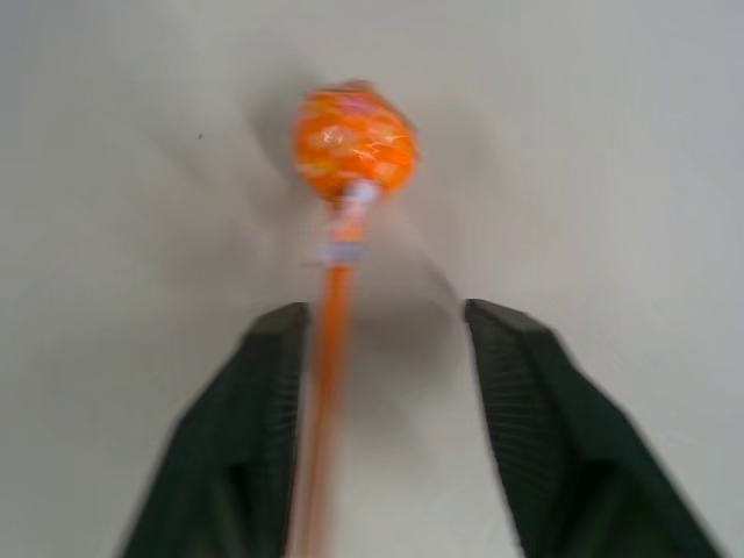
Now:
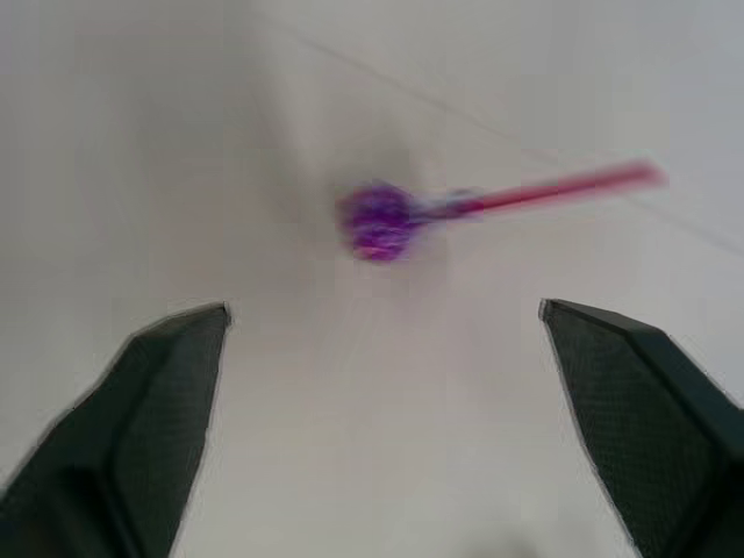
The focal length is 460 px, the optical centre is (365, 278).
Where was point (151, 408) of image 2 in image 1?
on the gripper
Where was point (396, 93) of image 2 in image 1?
out of view
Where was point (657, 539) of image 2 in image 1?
on the gripper
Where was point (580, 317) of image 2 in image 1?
on the gripper
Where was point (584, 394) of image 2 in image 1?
on the gripper
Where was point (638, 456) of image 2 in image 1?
on the gripper
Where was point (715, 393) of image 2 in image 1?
on the gripper
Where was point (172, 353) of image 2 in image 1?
on the gripper
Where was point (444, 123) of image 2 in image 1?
out of view
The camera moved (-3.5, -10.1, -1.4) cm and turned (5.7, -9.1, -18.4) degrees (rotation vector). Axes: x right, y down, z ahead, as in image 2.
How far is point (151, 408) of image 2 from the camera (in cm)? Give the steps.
Match in image 1: it moves with the camera, so can't triangulate
Estimated depth ≈ 6.5 cm
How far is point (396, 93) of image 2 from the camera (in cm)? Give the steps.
Match in image 1: out of view, so can't triangulate
Estimated depth ≈ 18.5 cm
